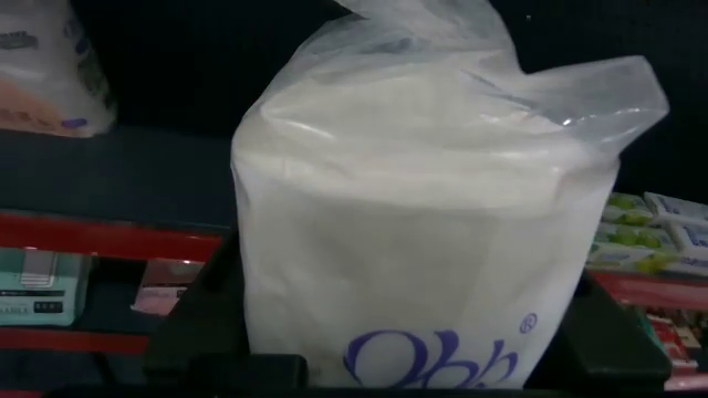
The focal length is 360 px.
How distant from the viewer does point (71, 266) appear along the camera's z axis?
25.86 inches

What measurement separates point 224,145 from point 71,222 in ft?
0.582

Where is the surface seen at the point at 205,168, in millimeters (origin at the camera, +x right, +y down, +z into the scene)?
(-175, -37, 428)

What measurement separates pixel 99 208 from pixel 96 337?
0.425 m

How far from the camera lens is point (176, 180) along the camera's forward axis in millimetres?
410

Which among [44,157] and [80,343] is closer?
[44,157]

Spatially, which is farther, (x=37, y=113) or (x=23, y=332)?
(x=23, y=332)

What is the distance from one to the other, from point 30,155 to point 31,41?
0.137 meters

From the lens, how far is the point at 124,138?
0.430 m

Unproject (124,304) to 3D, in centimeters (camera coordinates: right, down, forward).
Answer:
(-44.3, 20.3, 69.7)

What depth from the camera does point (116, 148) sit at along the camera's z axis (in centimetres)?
42.1

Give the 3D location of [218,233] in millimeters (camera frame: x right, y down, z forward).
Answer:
(-143, 36, 383)

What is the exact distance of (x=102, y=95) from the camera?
1.329 ft

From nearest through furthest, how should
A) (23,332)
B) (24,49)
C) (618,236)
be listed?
(24,49) < (618,236) < (23,332)

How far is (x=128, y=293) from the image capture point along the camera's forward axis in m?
0.712

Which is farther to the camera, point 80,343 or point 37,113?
point 80,343

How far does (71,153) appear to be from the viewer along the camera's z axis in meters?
0.405

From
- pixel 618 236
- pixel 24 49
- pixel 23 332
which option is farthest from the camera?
pixel 23 332

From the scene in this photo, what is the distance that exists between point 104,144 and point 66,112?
4.9 centimetres

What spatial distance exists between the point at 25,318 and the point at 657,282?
0.982 meters

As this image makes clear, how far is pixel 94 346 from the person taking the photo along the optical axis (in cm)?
65.5

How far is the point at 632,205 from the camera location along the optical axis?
1.546 feet

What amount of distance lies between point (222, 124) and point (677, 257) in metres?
0.589
